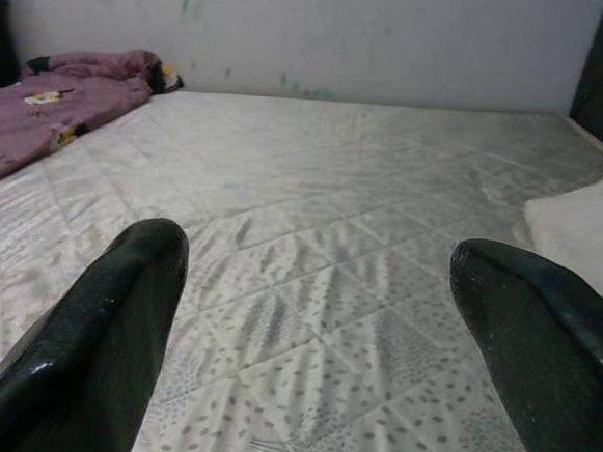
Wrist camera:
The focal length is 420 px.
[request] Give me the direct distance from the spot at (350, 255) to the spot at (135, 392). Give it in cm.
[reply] 52.8 cm
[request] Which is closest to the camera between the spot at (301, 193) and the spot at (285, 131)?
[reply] the spot at (301, 193)
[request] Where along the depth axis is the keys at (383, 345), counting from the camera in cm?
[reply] not visible
